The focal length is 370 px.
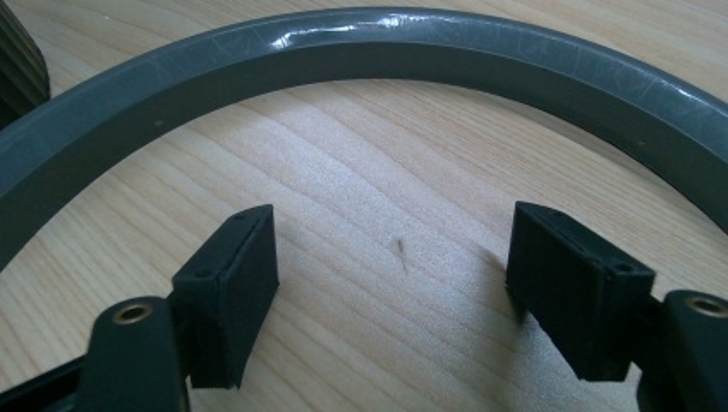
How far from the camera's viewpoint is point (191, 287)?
0.061m

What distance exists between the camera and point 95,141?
11.4cm

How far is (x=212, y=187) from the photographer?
0.396ft

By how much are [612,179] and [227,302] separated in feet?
0.405

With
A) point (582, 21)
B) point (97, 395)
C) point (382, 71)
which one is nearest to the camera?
point (97, 395)

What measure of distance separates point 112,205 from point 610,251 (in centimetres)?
13.4

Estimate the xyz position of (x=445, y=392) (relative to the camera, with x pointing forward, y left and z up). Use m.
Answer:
(0.091, -0.020, -0.046)

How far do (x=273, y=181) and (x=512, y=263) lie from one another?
0.076m

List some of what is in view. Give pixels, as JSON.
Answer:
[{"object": "grey ring", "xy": [359, 43]}]

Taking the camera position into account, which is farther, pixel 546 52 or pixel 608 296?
pixel 546 52

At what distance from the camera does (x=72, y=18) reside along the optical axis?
166mm

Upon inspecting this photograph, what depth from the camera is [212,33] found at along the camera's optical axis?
0.407ft

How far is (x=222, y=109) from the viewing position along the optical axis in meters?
0.138

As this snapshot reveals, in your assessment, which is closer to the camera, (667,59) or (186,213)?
(186,213)

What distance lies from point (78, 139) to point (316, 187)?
0.235 ft

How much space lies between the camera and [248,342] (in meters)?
0.072

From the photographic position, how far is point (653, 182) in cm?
12.2

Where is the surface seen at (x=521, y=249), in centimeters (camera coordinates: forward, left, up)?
(8.5, -3.6, -1.0)
